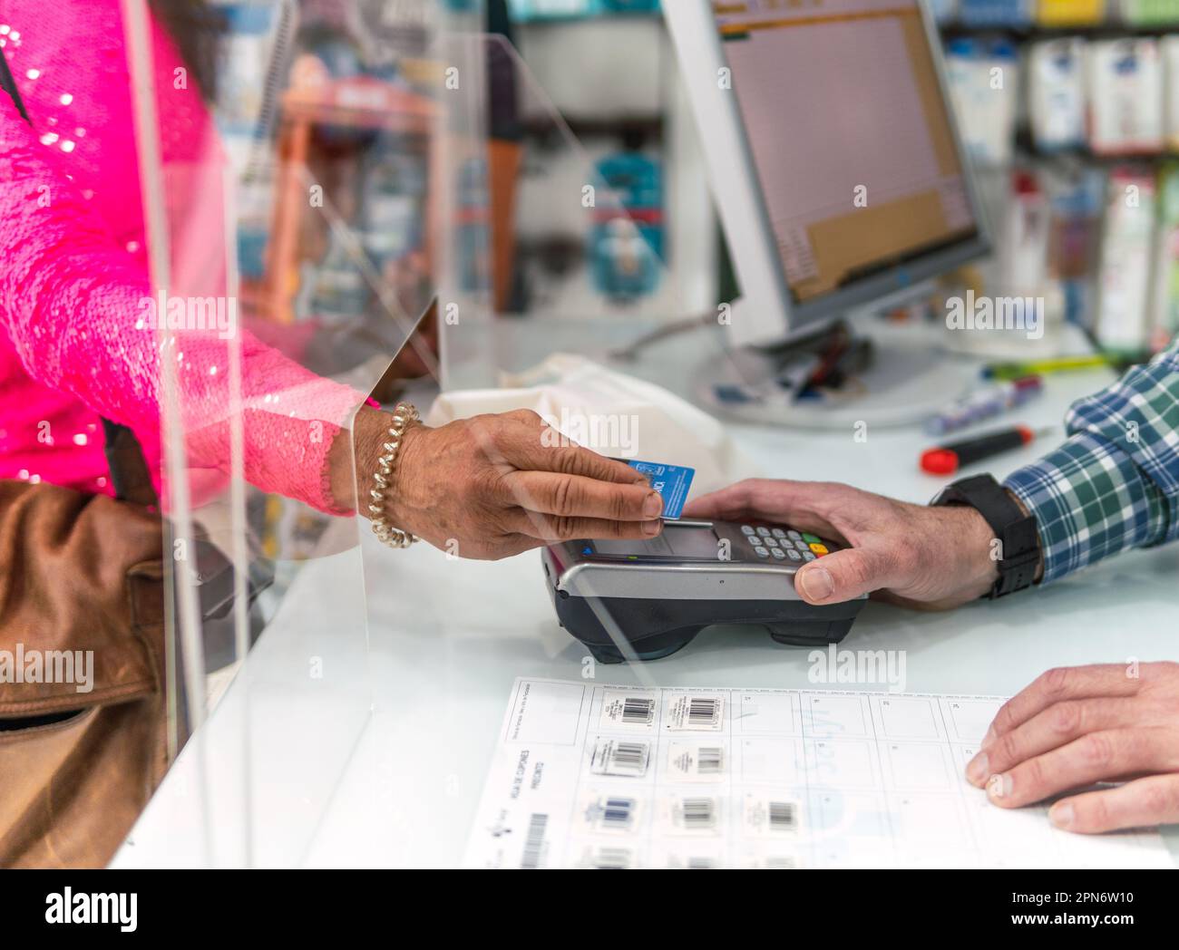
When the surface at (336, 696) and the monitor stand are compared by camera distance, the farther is the monitor stand.
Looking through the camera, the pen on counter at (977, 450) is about 121cm away.
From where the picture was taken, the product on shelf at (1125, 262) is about 202cm away.
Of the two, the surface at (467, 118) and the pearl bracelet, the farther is the surface at (467, 118).
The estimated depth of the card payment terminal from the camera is 95cm.
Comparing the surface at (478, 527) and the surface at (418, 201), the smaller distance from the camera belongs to the surface at (478, 527).
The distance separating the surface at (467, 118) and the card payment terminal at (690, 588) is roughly 55cm.
